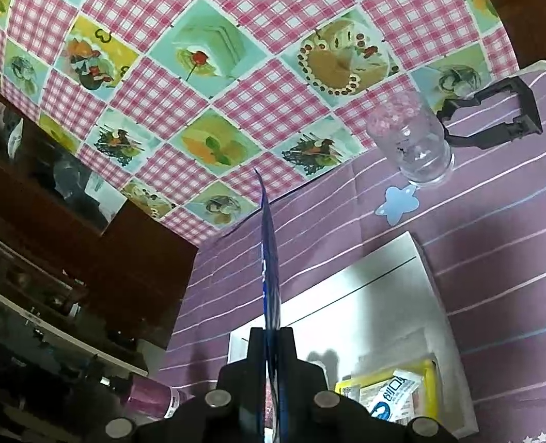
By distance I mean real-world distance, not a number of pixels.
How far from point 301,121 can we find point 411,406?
39.7 centimetres

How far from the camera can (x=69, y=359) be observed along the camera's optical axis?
2.734 m

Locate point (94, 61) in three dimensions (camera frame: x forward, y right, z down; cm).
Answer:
(37.0, -25.7, -24.4)

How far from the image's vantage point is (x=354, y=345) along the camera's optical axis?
1.000ft

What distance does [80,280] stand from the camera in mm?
1141

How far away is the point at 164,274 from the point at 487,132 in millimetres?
940

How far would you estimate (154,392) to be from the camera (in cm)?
35.8

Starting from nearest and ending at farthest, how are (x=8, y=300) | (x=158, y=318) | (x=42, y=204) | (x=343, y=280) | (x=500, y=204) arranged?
(x=500, y=204), (x=343, y=280), (x=42, y=204), (x=158, y=318), (x=8, y=300)

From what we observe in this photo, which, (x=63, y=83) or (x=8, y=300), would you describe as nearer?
(x=63, y=83)

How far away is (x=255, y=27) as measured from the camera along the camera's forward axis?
1.085 ft

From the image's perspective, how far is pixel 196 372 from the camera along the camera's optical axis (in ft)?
1.616

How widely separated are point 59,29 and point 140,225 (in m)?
0.557

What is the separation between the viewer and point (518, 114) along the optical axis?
11.23 inches

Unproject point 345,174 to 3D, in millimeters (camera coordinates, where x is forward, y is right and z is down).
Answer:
(503, 117, -77)

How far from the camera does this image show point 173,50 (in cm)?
36.1

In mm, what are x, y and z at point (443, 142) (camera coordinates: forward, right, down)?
(329, 200, -99)

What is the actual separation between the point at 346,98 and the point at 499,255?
0.955 ft

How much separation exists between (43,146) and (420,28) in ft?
3.072

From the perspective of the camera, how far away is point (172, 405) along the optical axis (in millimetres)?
363

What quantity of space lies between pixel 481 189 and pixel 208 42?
362 millimetres

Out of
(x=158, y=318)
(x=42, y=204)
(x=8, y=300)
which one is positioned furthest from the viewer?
(x=8, y=300)

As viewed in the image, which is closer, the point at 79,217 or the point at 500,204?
the point at 500,204

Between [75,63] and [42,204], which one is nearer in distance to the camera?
[75,63]
